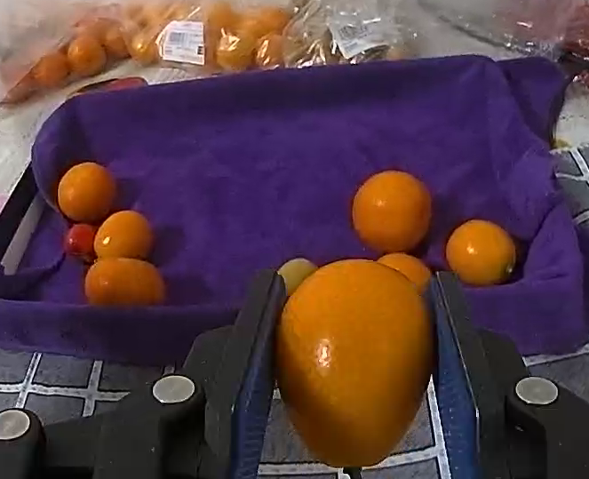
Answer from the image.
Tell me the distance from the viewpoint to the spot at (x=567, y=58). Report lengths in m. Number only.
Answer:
0.357
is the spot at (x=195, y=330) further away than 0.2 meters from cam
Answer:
Yes.
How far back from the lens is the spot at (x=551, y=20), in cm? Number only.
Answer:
34.6
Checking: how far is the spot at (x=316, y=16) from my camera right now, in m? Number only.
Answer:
0.409
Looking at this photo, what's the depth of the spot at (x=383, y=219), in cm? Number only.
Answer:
26.9
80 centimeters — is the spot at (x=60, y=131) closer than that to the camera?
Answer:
Yes.
